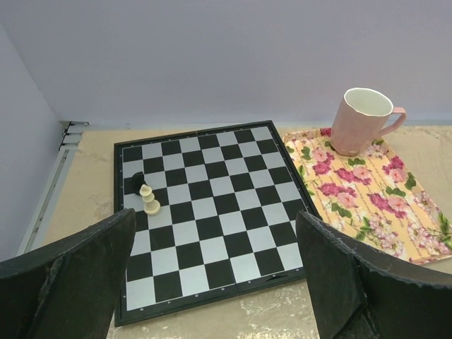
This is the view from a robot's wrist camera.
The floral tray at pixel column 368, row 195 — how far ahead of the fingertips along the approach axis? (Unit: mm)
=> 209 millimeters
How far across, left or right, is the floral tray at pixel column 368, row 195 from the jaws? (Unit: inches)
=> right by 10.0 inches
